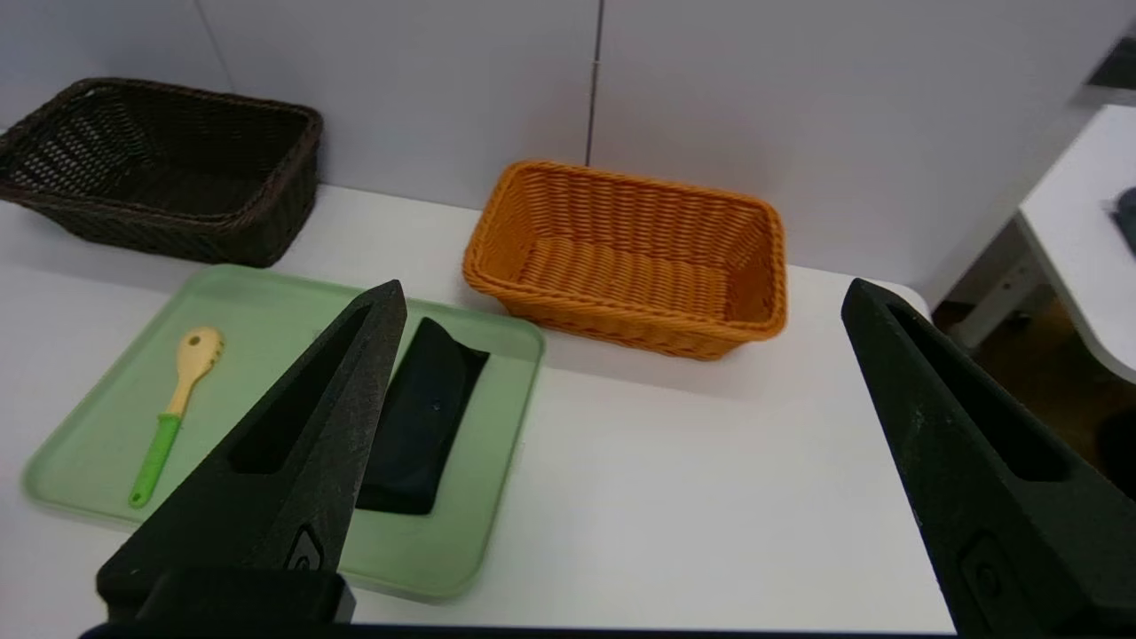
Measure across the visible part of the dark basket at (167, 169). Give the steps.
True span ≈ 18.6 cm
Opposite edges: (144, 250), (170, 85)
Span in pixels = √((170 − 144)² + (250 − 85)²) = 167 px
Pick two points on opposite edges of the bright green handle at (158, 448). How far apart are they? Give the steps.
True span ≈ 7.7 cm
Opposite edges: (138, 507), (171, 414)
Span in pixels = √((171 − 138)² + (507 − 414)²) = 99 px
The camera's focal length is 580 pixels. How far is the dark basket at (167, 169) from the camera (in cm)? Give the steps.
Depth = focal length × true span / span in pixels = 580 × 18.6 / 167 = 64.6 cm
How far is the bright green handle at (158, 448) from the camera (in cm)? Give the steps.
Depth = focal length × true span / span in pixels = 580 × 7.7 / 99 = 45.1 cm
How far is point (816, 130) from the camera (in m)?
0.53
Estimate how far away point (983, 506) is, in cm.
7.4
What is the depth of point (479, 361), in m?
0.54
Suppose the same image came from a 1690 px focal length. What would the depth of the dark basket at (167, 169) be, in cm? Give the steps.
Depth = focal length × true span / span in pixels = 1690 × 18.6 / 167 = 188.2 cm
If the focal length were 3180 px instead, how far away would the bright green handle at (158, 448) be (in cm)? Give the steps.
Depth = focal length × true span / span in pixels = 3180 × 7.7 / 99 = 247.3 cm
